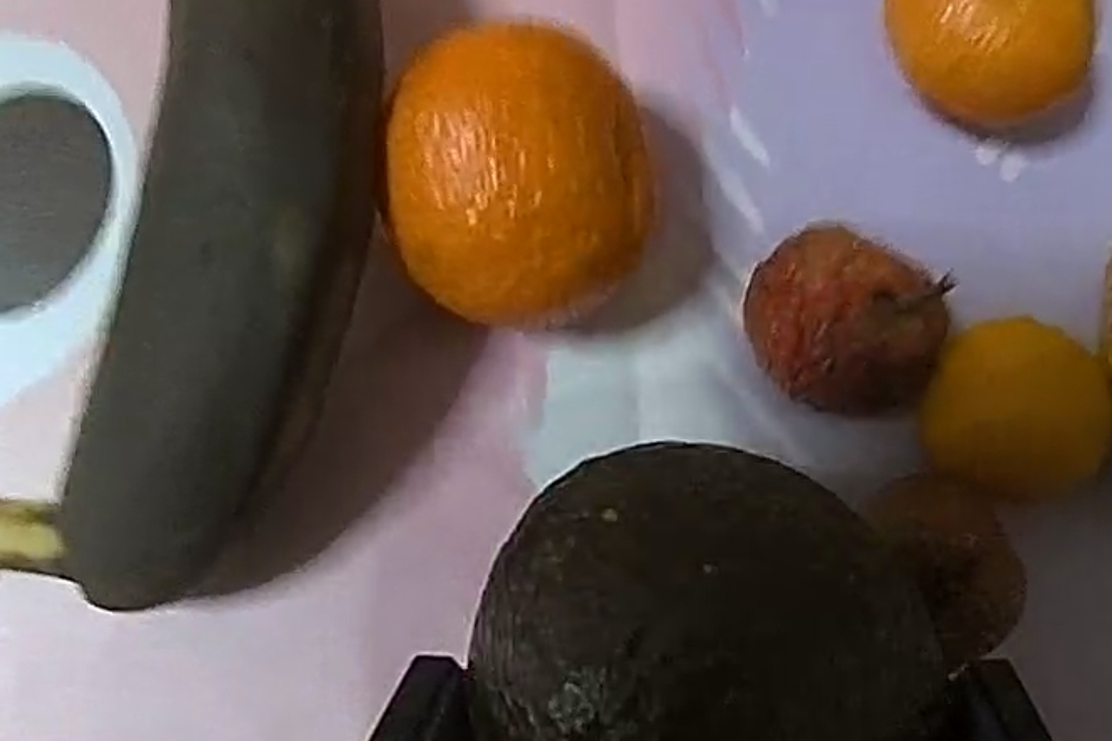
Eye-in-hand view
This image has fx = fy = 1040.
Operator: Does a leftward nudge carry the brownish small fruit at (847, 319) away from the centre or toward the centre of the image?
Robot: toward the centre
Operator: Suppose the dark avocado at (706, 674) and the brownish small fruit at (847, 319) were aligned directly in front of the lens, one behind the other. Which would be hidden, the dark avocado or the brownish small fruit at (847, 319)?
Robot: the brownish small fruit
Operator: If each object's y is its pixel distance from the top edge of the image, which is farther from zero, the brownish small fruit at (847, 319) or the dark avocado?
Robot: the dark avocado
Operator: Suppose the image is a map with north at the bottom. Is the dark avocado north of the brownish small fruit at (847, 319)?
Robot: yes
